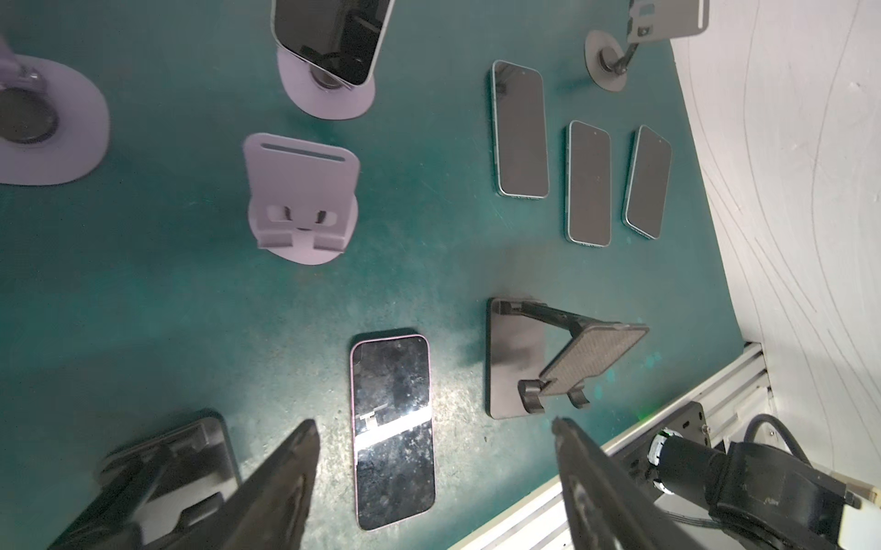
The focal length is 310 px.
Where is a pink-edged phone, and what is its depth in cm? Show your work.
Location: (393, 442)
Endpoints: (352, 431), (432, 428)
Size in the image = √((432 - 352)² + (431 - 428)²) = 80 px
Physical size ≈ 7.2 cm
Depth = focal length × physical size / size in the image = 310 × 7.2 / 80 = 27.9 cm
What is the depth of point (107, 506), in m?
0.151
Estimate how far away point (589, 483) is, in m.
0.077
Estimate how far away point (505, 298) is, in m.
0.331
